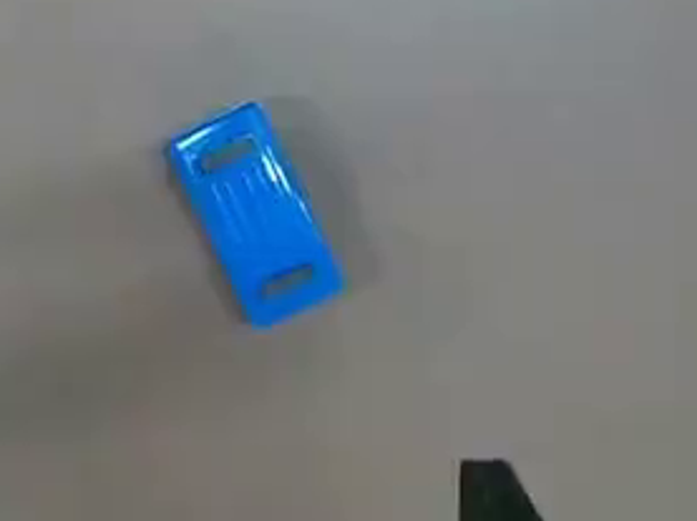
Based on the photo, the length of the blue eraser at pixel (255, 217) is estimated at 109 mm.
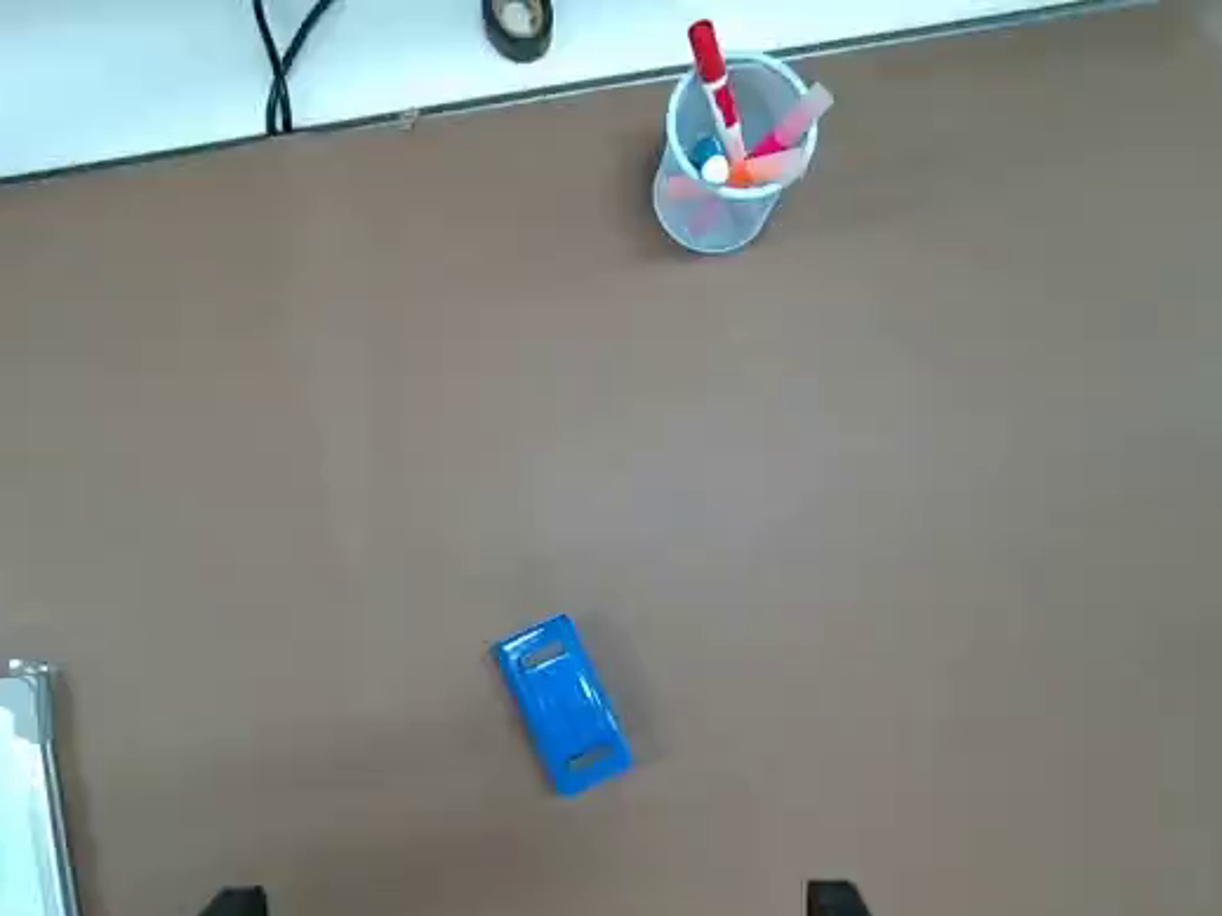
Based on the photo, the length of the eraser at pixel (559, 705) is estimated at 109 mm.
